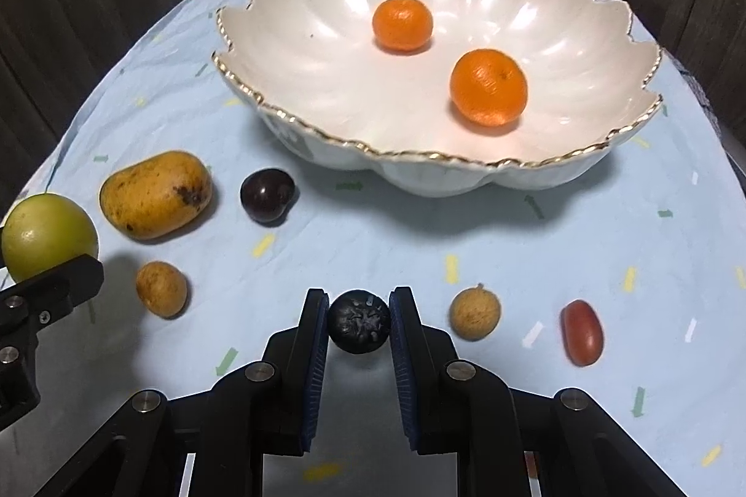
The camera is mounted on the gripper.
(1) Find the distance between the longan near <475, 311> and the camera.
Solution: It's 14.1 centimeters away.
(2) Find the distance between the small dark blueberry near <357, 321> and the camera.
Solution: It's 11.2 centimeters away.
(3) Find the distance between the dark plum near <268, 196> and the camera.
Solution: It's 18.6 centimeters away.
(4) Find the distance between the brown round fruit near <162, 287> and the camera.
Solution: It's 15.6 centimeters away.
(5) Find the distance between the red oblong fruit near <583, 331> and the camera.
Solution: It's 13.5 centimeters away.
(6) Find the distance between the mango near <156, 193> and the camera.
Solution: It's 17.5 centimeters away.
